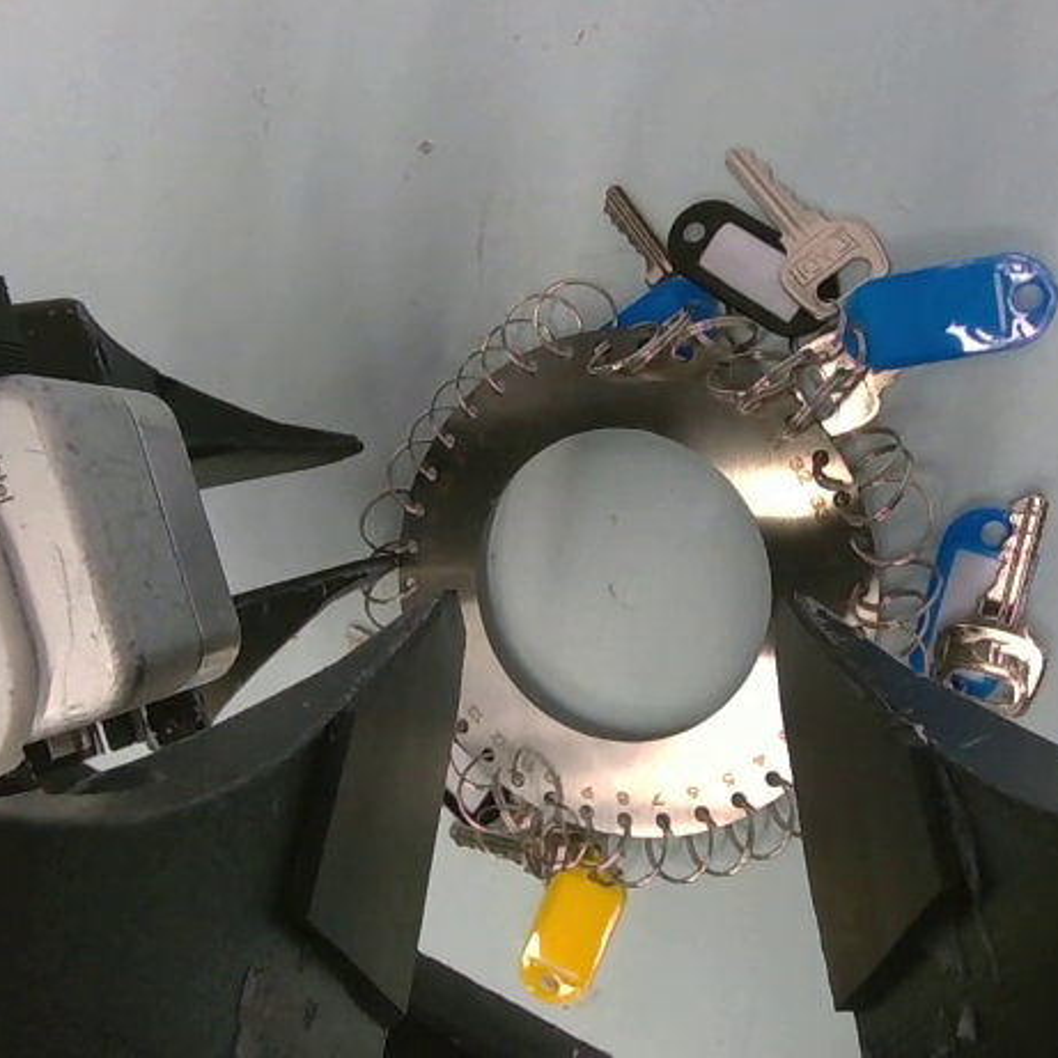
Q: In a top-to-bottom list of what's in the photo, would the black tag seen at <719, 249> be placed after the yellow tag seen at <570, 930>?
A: no
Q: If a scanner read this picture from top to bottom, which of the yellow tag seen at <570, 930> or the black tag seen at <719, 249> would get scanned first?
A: the black tag
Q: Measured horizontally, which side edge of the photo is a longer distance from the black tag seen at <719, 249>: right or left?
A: left
